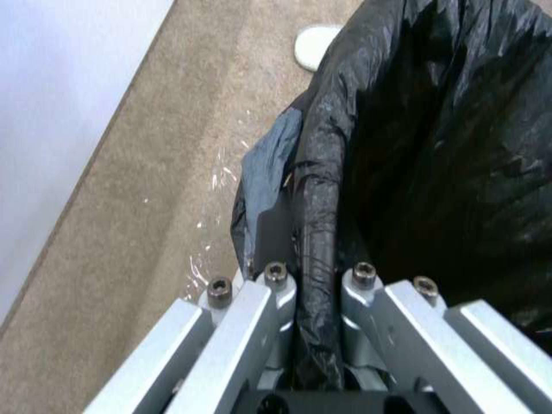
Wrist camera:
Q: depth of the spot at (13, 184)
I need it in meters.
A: 0.309 m
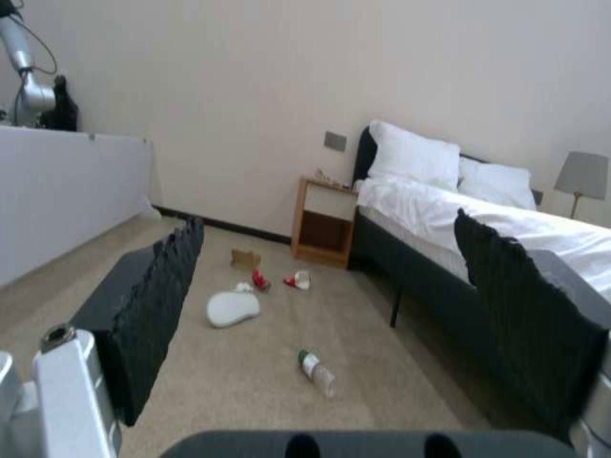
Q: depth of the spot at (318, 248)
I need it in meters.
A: 2.382 m
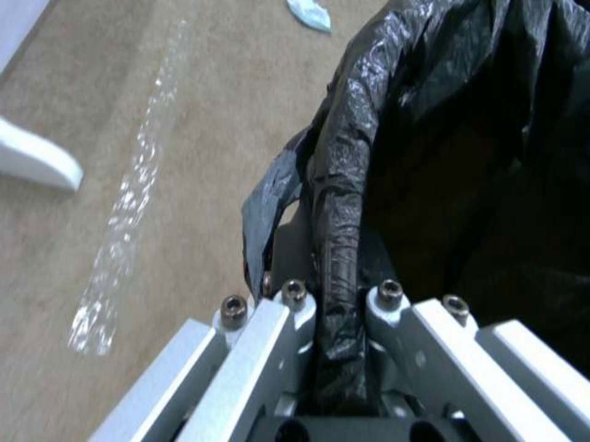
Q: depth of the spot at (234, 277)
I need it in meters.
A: 0.474 m
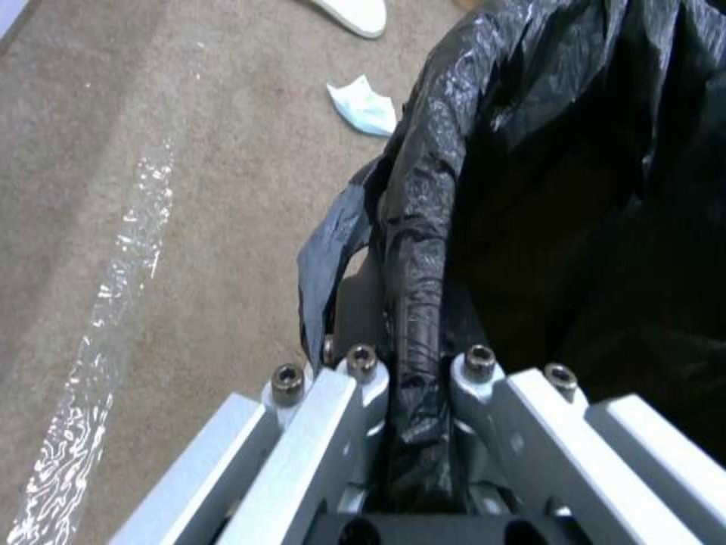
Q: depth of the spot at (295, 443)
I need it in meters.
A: 0.074 m
